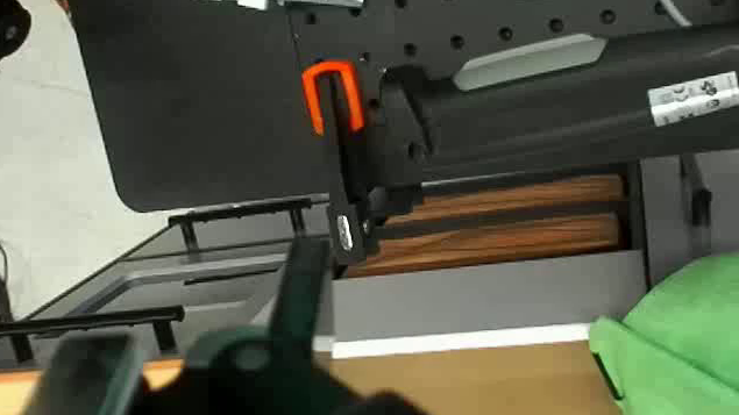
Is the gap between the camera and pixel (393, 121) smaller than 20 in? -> yep
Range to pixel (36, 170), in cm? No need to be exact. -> around 144 cm
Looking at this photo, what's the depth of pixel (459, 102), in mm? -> around 417 mm
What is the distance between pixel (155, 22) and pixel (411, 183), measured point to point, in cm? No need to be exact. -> around 18 cm
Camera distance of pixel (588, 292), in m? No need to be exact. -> around 0.69 m
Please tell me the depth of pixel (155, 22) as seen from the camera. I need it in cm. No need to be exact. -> around 51 cm
